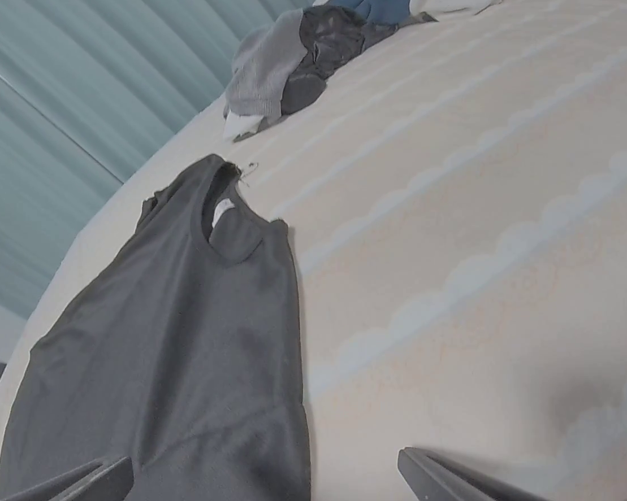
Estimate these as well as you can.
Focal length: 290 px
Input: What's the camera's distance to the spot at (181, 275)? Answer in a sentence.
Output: Its depth is about 24.2 cm.
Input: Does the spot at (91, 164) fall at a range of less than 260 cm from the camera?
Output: Yes
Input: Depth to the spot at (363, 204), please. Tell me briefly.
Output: Close to 19.7 cm.
